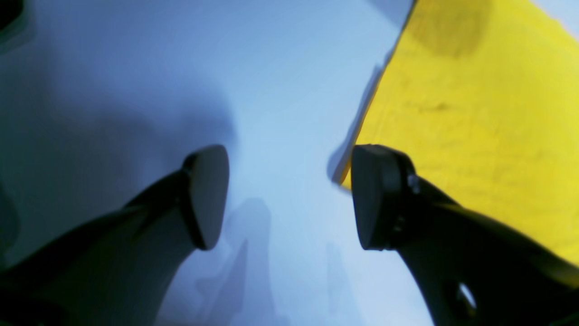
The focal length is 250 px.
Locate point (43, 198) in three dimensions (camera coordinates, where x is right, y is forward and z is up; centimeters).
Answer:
(-19.2, 18.5, -2.5)

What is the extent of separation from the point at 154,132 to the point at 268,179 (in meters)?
0.108

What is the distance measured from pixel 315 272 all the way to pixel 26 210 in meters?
0.223

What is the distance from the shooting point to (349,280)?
190 millimetres

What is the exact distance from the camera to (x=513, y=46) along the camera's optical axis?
0.294 metres

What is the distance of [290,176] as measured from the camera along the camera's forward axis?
213mm

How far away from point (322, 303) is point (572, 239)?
9.42 inches

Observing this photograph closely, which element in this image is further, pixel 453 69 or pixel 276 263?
pixel 453 69

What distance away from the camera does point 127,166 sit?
0.660 ft

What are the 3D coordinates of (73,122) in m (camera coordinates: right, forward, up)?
(-0.187, 0.205, 0.037)

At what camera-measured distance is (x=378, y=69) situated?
0.261 m

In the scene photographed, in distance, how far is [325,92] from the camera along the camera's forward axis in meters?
0.245

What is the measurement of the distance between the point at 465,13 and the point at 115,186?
425 mm

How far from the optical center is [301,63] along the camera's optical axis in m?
0.253

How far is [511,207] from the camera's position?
0.223m

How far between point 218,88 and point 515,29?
0.371m

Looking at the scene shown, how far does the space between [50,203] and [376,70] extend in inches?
12.27

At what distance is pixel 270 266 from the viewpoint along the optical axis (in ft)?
0.618

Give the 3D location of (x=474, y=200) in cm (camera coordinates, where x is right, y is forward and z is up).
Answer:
(16.4, 22.2, -3.2)
